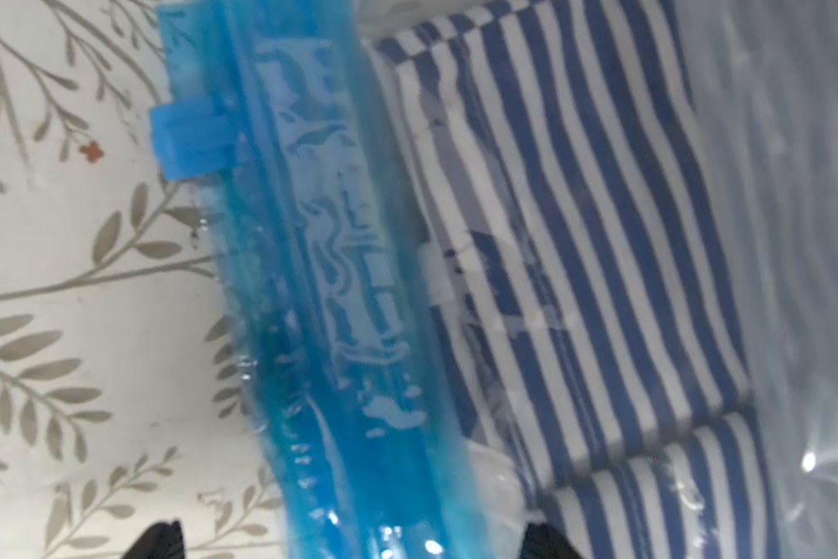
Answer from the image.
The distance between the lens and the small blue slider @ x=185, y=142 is 112 mm.
